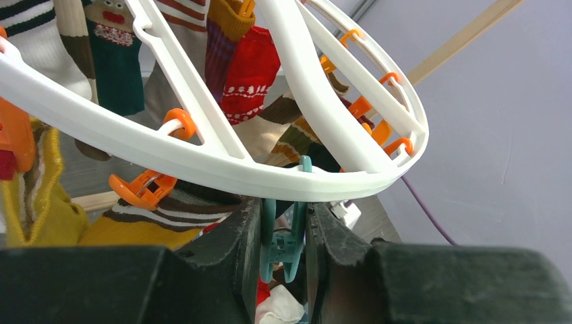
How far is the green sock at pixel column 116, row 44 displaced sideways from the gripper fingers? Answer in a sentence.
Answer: The lateral shift required before the jaws line up with the green sock at pixel column 116, row 44 is 7.9 inches left.
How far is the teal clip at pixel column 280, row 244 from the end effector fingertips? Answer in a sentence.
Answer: The separation between the fingertips and the teal clip at pixel column 280, row 244 measures 0.9 inches.
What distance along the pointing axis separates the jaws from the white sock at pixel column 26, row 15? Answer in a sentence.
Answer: Depth-wise, along the approach, the white sock at pixel column 26, row 15 lies in front of the fingers by 6.2 inches.
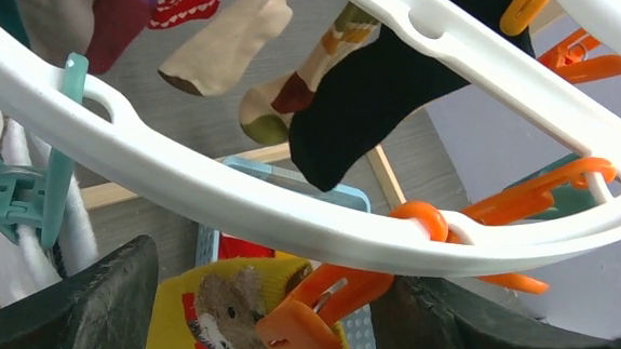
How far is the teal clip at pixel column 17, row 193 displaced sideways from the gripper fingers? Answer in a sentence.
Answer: The lateral shift required before the jaws line up with the teal clip at pixel column 17, row 193 is 2.6 inches left.
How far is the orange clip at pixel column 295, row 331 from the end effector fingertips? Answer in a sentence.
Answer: The separation between the fingertips and the orange clip at pixel column 295, row 331 measures 1.2 inches.
